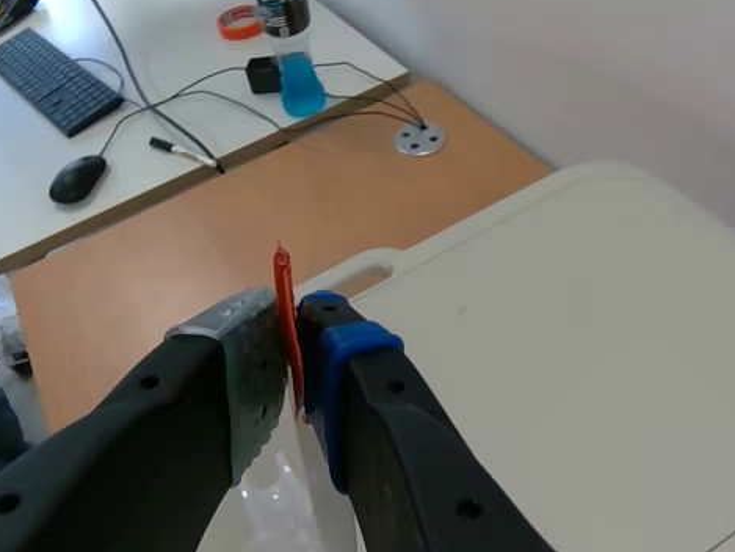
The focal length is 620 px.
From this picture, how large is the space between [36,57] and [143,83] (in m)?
0.261

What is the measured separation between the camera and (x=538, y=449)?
365mm

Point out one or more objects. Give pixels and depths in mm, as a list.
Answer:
- keyboard (54, 79): 1095 mm
- mouse (77, 177): 891 mm
- thin orange handle (286, 309): 122 mm
- bottle (289, 41): 883 mm

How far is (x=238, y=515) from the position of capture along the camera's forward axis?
35.5 cm

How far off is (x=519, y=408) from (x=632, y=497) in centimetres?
8.0

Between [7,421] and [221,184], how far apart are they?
1.925 ft

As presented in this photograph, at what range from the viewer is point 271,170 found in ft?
2.960

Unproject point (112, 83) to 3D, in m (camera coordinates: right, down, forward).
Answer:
(-0.454, -0.341, 1.084)

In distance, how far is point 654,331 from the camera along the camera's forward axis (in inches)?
16.04

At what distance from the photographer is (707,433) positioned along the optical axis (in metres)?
0.360

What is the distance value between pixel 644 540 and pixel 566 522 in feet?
0.134

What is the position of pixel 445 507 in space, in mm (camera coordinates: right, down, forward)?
(8, 25, 65)

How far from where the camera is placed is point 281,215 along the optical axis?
33.10 inches

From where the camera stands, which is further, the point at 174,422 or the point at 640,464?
the point at 640,464

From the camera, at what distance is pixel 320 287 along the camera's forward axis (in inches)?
18.48

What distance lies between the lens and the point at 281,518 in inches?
11.11

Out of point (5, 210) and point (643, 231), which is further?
point (5, 210)

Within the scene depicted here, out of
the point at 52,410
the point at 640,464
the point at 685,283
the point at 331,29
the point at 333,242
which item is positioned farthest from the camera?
the point at 331,29
